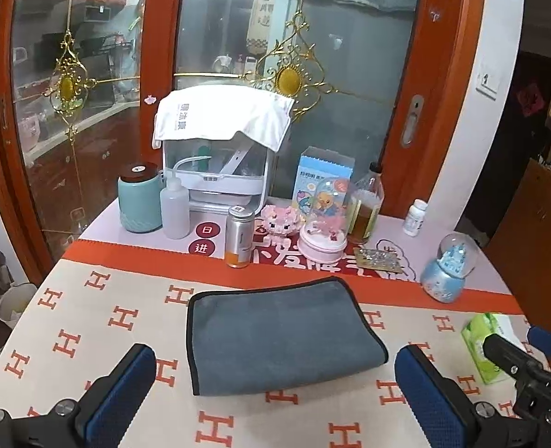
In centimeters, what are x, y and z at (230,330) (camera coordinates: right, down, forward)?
(-6.9, 15.9, 40.8)

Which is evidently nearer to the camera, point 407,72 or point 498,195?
point 407,72

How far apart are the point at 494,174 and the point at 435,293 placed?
9.181 feet

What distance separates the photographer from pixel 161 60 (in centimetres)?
61.3

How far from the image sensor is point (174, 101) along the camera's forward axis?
560mm

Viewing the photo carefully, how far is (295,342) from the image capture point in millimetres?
403

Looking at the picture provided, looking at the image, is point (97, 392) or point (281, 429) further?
point (281, 429)

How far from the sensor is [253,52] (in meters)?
0.64

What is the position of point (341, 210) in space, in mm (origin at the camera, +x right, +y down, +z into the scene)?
(143, -32, 611)

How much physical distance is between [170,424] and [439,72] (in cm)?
95.8

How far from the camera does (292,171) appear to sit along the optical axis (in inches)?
32.42

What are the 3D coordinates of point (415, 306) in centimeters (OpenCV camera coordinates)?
(29.1, 16.1, 52.4)

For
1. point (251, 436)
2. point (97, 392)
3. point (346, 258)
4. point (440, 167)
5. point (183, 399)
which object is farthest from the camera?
point (440, 167)

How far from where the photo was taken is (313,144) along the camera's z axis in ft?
2.55

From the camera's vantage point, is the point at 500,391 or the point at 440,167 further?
the point at 440,167

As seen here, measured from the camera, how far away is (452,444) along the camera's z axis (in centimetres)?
5.4

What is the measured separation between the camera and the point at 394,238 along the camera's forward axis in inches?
28.83

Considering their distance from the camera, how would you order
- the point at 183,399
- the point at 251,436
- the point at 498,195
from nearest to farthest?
1. the point at 251,436
2. the point at 183,399
3. the point at 498,195

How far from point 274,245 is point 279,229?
0.04 meters

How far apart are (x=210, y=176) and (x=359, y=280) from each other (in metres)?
0.39

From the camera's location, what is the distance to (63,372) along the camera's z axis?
0.959 feet

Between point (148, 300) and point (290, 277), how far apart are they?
0.27m

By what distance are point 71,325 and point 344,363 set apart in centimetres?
44.4
